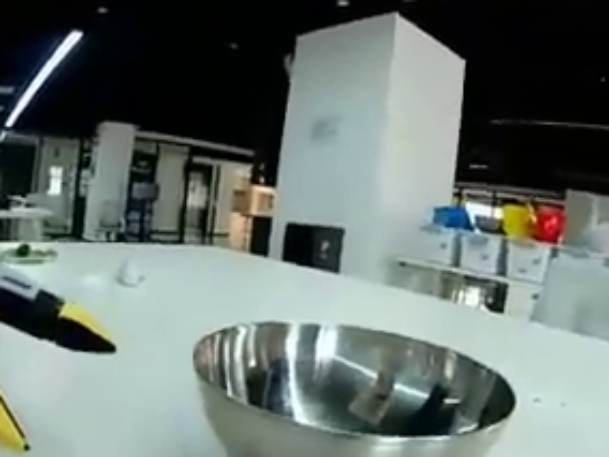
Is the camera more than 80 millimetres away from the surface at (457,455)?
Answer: Yes
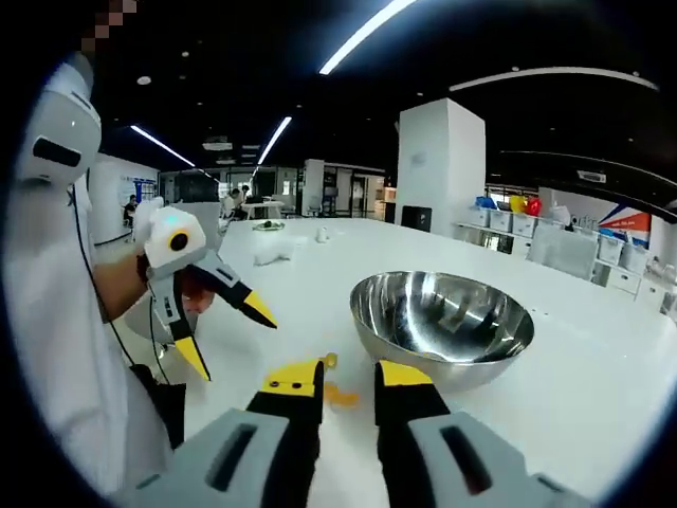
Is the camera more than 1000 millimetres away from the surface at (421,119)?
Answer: Yes
